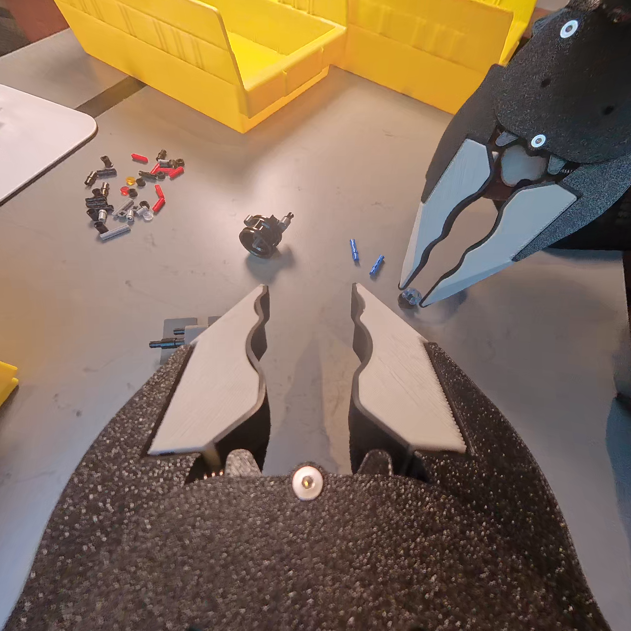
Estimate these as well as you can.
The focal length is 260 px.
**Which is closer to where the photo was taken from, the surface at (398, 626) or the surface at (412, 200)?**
The surface at (398, 626).

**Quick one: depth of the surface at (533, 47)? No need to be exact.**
13 centimeters.

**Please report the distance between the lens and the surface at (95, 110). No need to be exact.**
30 centimeters.

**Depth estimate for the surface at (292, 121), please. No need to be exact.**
33 centimeters.

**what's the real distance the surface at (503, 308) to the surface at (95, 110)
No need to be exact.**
48 centimeters.

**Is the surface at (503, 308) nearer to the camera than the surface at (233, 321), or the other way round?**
The surface at (233, 321).

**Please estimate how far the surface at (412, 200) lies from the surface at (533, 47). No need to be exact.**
16 centimeters.

